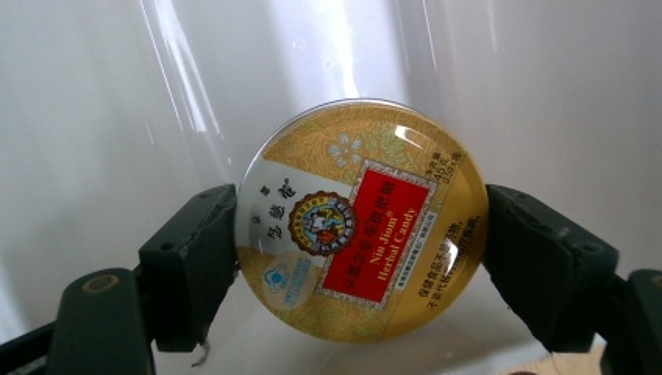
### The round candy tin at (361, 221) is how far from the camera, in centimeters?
roughly 7.8 centimeters

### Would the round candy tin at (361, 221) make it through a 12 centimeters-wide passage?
yes

